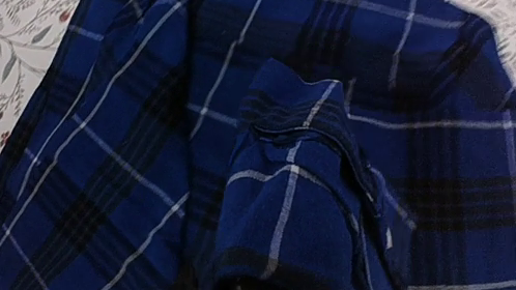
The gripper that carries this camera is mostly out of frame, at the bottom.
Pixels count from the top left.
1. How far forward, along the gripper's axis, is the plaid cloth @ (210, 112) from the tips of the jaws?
17.8 cm ahead.
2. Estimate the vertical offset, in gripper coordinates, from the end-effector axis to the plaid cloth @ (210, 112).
You'd move 3.8 cm down.
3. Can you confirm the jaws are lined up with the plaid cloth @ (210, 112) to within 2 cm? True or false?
False
